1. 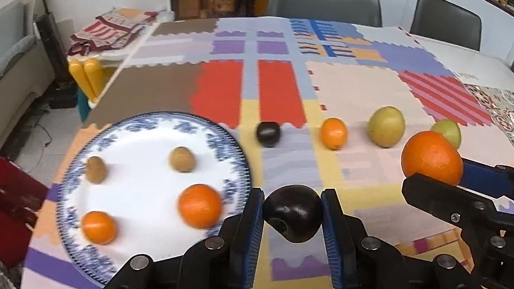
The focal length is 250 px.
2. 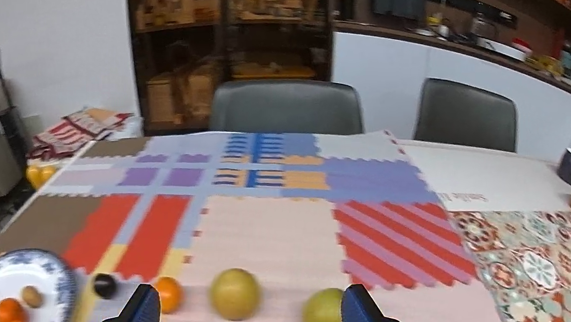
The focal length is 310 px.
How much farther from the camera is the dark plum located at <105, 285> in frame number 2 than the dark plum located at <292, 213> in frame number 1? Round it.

19 centimetres

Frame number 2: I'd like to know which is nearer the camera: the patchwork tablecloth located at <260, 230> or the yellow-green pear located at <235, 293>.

The yellow-green pear

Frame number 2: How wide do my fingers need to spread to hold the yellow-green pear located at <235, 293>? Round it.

Roughly 5 centimetres

